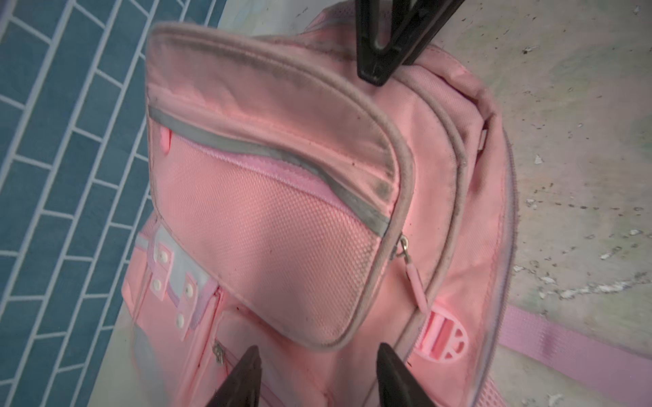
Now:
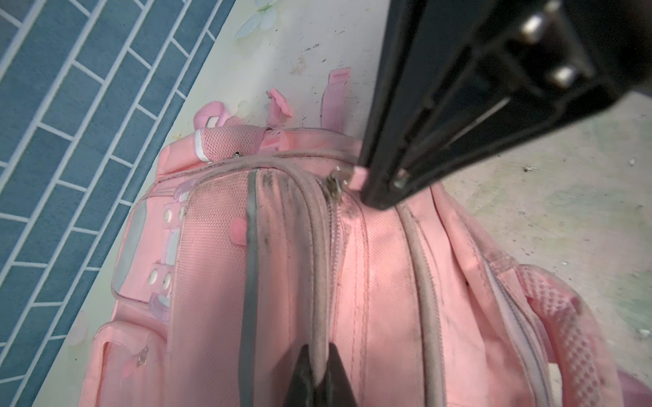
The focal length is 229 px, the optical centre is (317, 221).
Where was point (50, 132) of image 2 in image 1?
[83, 135]
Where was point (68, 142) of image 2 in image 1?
[99, 144]
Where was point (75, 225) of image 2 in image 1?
[112, 220]
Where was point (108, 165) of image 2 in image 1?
[134, 163]
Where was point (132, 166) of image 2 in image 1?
hidden
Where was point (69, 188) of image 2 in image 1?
[103, 186]
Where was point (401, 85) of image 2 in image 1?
moved
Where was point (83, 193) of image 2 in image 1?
[115, 191]
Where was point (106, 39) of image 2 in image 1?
[120, 47]
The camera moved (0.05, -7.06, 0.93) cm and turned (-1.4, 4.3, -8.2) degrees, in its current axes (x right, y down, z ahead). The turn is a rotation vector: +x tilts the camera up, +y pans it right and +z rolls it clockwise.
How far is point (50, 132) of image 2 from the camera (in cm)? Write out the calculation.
Match in image 1: (83, 135)
Lens distortion: small
Corrected for the turn = (83, 135) rotated by (1.4, -4.3, 8.2) degrees = (59, 84)
Parallax in y = 84 - 132 = -48 px
Pixels from centre = 84 - 221 = -137 px
Depth = (focal length * move down - pixels from centre * move ahead) / parallax = (229 * (-7.06) - (-137) * 0.93) / (-48) = (-1616.74 - (-127.41)) / (-48) = -1489.33 / (-48) = 31.0 cm
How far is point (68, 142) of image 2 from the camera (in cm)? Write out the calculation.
Match in image 1: (99, 144)
Lens distortion: small
Corrected for the turn = (99, 144) rotated by (1.4, -4.3, 8.2) degrees = (76, 97)
Parallax in y = 97 - 142 = -45 px
Pixels from centre = 97 - 221 = -124 px
Depth = (focal length * move down - pixels from centre * move ahead) / parallax = (229 * (-7.06) - (-124) * 0.93) / (-45) = (-1616.74 - (-115.32)) / (-45) = -1501.42 / (-45) = 33.4 cm
